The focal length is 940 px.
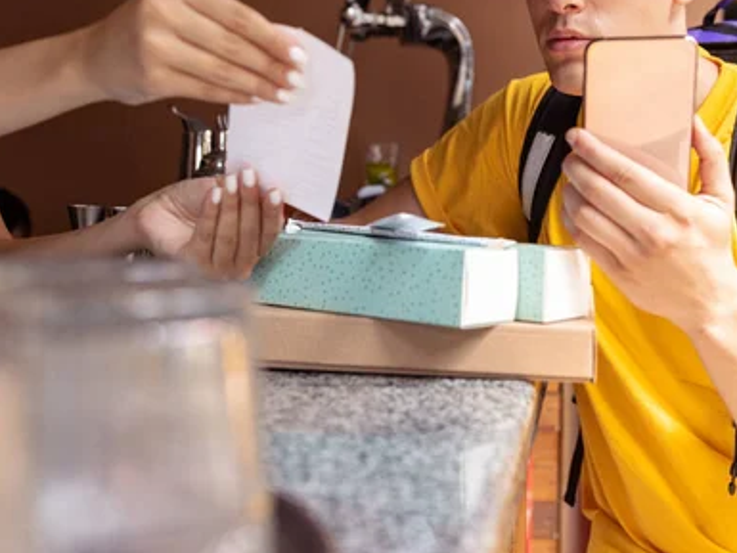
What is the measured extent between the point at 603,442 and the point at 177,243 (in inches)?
22.5

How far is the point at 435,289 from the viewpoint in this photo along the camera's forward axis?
0.83 metres

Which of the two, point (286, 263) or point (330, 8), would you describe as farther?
point (330, 8)

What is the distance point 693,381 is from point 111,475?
2.82ft

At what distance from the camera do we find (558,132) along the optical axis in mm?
1262

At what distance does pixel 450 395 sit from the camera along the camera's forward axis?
0.80m

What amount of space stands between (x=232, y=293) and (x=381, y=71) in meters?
2.06

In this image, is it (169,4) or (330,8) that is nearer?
(169,4)

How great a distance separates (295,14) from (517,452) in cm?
195

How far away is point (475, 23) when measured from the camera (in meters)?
2.30

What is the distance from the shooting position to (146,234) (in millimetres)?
1103

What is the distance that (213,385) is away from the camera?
375 mm

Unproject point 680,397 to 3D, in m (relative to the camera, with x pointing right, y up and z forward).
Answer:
(0.36, -0.14, 1.08)

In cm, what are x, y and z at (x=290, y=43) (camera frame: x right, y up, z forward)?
(-6, 19, 76)

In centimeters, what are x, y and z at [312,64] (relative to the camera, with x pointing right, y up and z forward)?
(-5, 18, 81)

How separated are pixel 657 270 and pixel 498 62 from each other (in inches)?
62.9

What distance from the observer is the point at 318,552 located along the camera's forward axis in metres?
0.43

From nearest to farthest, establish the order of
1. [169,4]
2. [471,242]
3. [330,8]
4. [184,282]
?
[184,282] → [169,4] → [471,242] → [330,8]

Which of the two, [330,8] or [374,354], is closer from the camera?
[374,354]

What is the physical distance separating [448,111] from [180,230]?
3.44 ft

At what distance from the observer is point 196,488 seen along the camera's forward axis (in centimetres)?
37

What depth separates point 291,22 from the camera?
2.43 metres

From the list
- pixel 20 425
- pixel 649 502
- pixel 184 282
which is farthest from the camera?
pixel 649 502
